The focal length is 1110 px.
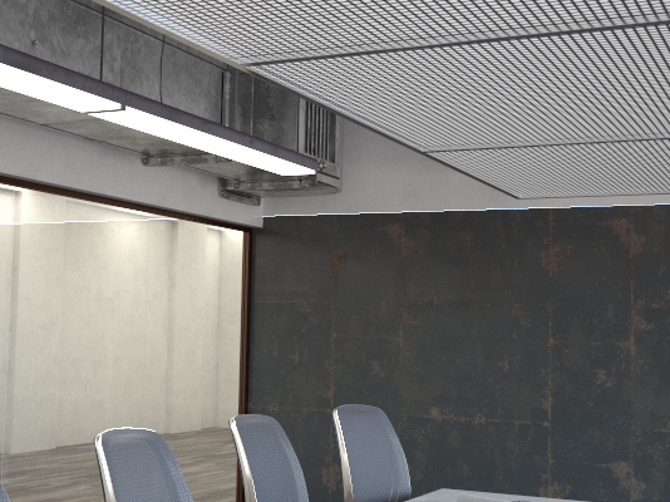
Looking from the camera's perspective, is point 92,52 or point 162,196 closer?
point 92,52

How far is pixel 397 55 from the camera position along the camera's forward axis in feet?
10.5

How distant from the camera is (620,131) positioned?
4.31m

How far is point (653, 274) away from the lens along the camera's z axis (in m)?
8.37

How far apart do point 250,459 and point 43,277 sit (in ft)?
10.1

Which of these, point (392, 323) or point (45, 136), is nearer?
point (45, 136)

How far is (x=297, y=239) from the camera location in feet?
31.3

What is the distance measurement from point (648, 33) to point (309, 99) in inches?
46.3

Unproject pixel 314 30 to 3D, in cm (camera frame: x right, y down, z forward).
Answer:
(-6, -58, 295)

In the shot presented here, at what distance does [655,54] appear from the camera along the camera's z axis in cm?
317

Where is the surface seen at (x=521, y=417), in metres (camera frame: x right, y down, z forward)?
(1.42, 1.28, 8.67)

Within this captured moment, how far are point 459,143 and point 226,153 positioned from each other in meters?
1.60

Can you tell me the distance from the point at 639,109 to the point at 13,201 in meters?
4.23

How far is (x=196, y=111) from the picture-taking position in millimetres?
6826

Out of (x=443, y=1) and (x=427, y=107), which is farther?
(x=427, y=107)

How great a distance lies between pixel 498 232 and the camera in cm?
885

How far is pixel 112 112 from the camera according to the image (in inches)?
187

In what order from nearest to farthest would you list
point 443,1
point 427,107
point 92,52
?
point 443,1, point 427,107, point 92,52

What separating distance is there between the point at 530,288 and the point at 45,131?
3.92 m

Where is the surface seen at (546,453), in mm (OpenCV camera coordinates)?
(1595, 1536, 8571)

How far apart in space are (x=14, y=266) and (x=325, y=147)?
7.65 feet

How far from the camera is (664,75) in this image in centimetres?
342

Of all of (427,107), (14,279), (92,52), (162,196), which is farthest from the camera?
(162,196)
